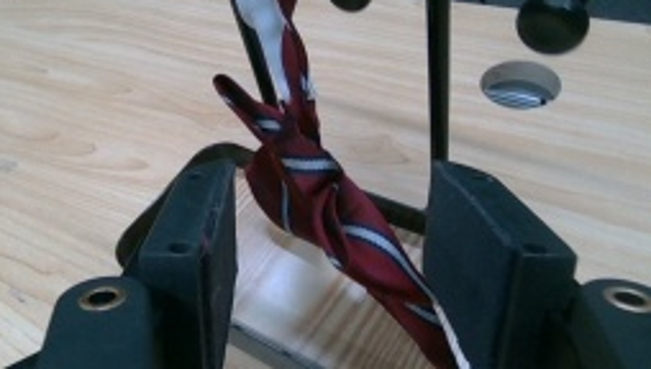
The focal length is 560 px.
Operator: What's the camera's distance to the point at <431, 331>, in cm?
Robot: 22.3
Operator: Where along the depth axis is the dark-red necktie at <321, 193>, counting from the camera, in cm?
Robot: 19.8
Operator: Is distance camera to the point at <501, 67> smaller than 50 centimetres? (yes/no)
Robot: yes
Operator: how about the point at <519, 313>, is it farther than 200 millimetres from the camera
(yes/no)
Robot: no
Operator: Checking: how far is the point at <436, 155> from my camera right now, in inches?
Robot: 9.5
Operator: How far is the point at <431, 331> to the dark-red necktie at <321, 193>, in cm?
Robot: 7.4
